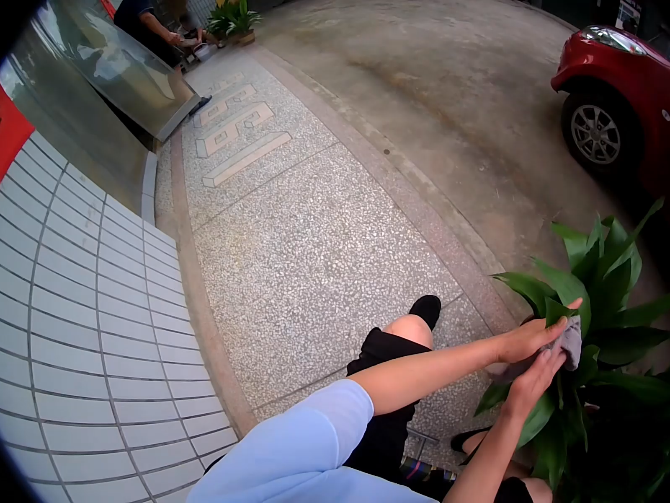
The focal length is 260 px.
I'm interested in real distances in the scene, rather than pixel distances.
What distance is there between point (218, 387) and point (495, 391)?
3.095 ft

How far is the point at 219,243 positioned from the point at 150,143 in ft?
4.170

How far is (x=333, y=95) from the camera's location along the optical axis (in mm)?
1376

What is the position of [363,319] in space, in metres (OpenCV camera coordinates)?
(0.093, 0.230, 0.840)

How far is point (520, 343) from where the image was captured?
24.2 centimetres

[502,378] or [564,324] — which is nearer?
[564,324]

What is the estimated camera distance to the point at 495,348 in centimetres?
27.2

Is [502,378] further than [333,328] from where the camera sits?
No

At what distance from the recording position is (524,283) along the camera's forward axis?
0.426 meters

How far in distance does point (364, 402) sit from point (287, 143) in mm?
1274

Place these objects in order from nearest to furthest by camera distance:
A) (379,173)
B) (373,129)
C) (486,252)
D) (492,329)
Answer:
(492,329)
(486,252)
(379,173)
(373,129)

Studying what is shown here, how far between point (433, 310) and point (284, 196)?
2.557 feet

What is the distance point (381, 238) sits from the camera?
94.0 cm

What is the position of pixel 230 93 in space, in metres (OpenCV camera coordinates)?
(-0.858, -1.266, 1.654)

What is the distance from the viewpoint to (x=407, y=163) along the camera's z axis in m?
1.045

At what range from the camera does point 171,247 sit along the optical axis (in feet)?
3.443

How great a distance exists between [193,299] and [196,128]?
51.85 inches

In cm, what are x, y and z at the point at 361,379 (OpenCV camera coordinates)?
(3.5, 17.3, 31.6)

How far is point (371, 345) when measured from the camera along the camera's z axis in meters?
0.388

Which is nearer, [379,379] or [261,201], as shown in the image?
[379,379]

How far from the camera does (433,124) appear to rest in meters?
1.135

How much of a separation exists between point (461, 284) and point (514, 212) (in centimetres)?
41.2

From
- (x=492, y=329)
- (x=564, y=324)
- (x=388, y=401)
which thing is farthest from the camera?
(x=492, y=329)
